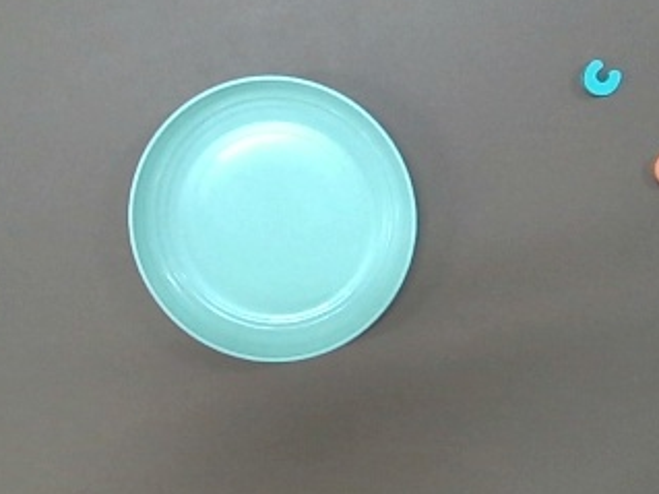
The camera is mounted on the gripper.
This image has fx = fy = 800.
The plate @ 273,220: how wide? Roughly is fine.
It measures about 8 inches.
